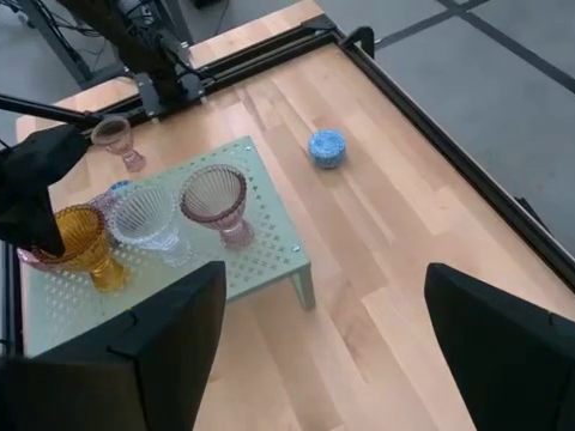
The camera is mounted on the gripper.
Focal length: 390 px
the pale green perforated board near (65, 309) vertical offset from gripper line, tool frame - down by 19.4 centimetres
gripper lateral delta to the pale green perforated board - left by 26.8 centimetres
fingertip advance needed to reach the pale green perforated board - 27.2 centimetres
